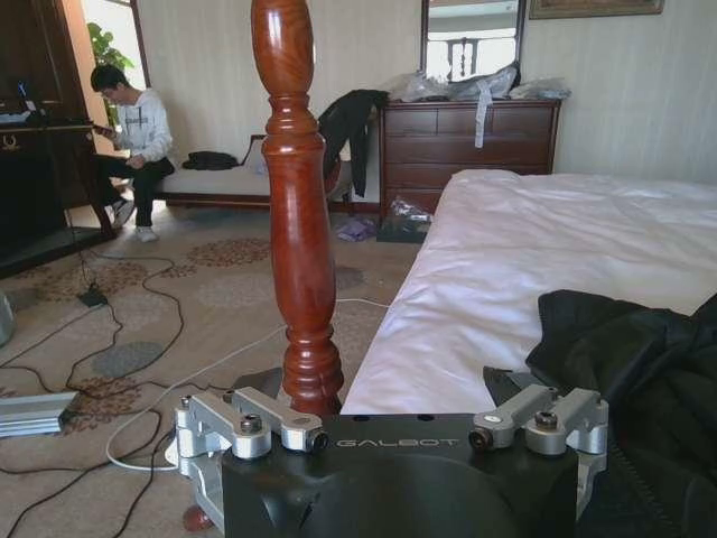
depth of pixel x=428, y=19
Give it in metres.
Approx. 3.114 metres.

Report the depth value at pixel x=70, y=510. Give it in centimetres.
Approx. 103.6 centimetres.

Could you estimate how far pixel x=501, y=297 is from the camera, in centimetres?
Approx. 60.2 centimetres.

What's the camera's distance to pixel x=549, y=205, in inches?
Approx. 45.0 inches.

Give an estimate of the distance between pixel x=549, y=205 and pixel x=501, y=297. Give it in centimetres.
Approx. 65.3 centimetres.

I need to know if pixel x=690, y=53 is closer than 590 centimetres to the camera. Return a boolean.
True

